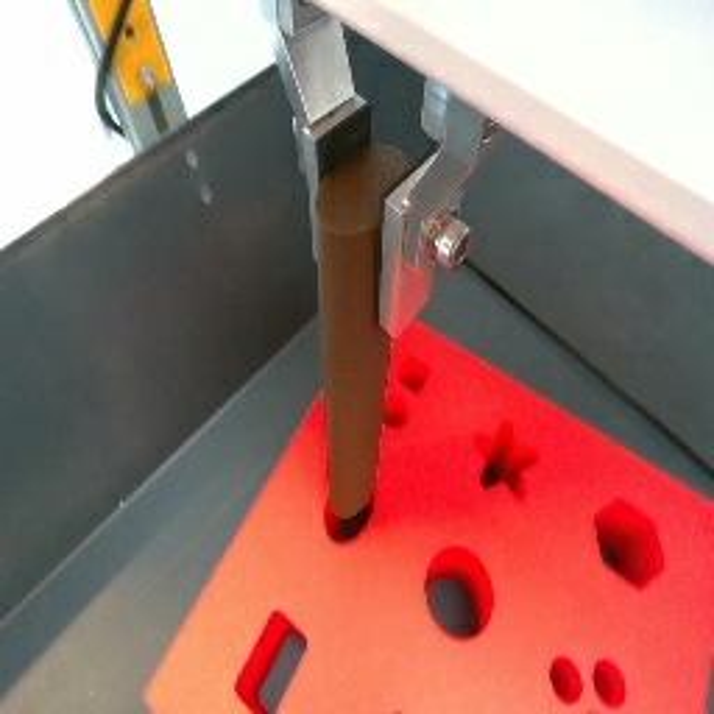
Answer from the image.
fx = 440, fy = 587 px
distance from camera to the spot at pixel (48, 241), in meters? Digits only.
0.238
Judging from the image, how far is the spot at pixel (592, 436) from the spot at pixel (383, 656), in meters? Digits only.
0.157
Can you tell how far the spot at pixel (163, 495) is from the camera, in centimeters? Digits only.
31.7
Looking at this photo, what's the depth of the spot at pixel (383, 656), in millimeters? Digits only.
219
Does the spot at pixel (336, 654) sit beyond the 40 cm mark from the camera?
no
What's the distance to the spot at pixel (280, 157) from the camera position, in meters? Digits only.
0.311
